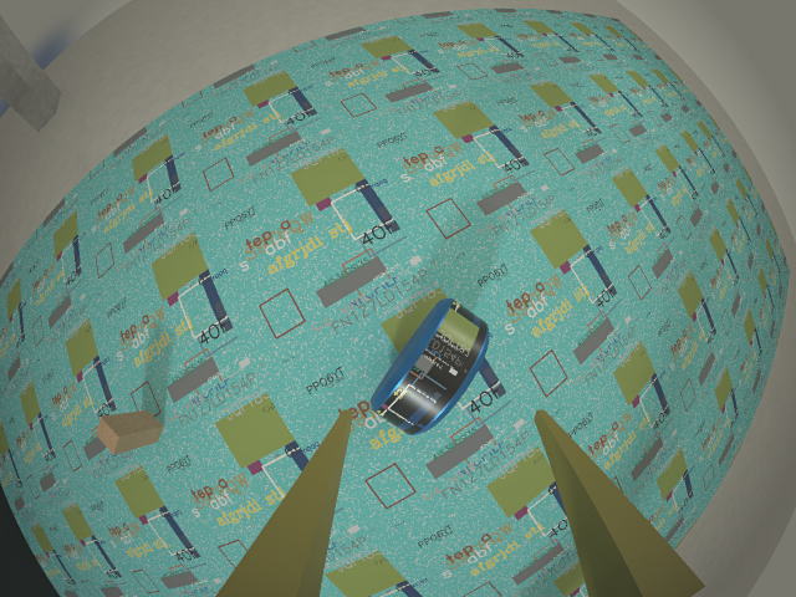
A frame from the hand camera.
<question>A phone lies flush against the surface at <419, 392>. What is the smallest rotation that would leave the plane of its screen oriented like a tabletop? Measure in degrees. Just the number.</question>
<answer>24</answer>
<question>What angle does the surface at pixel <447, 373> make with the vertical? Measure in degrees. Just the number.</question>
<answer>87</answer>
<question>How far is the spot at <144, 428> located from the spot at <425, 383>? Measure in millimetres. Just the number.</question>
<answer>225</answer>
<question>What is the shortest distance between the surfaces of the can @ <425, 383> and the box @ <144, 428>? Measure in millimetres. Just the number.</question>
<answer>186</answer>
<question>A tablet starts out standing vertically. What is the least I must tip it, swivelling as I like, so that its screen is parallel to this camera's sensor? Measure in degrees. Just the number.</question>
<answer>77</answer>
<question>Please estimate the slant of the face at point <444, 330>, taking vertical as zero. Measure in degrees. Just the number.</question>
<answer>68</answer>
